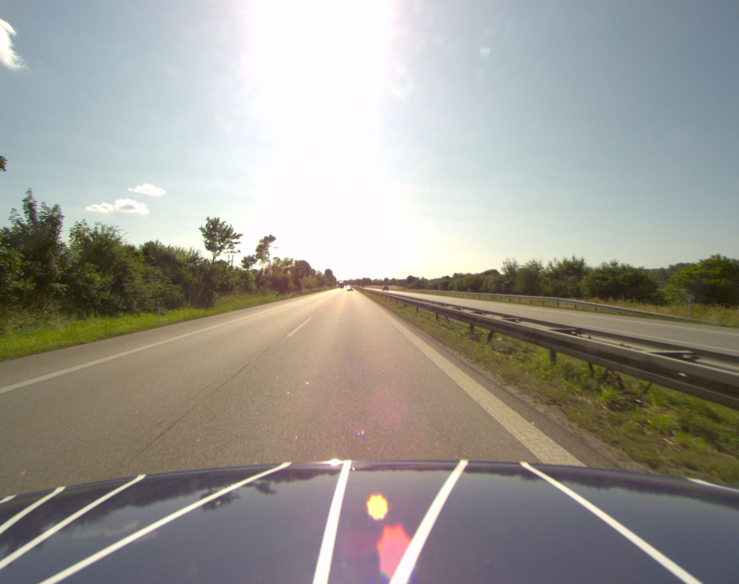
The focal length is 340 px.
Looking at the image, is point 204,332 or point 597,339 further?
point 204,332

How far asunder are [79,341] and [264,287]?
3829 centimetres

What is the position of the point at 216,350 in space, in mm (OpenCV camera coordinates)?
(-4199, 1574, 9061)

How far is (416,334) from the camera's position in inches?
445

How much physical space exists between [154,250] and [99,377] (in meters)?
26.5

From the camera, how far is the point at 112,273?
18.9 m

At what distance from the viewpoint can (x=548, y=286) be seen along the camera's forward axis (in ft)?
148

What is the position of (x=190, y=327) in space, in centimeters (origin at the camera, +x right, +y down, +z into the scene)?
(-795, 155, 1465)

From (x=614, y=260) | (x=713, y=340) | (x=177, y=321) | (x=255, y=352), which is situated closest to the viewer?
(x=255, y=352)

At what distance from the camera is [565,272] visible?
1754 inches

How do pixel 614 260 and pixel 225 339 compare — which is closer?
pixel 225 339

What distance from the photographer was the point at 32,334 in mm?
11259

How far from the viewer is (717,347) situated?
10.1m

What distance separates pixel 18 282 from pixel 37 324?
228 cm

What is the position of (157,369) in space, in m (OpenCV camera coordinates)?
(-4.45, 1.63, 6.90)

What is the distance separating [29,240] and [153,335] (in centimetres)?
780

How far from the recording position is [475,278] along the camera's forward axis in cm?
6942

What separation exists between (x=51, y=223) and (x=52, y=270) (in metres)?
2.03

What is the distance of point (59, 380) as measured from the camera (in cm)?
623

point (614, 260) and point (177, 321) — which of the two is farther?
point (614, 260)

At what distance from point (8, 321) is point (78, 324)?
2.95 m

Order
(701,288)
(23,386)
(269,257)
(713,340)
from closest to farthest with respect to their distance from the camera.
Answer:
(23,386), (713,340), (701,288), (269,257)

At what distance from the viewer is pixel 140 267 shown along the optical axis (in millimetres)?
21543
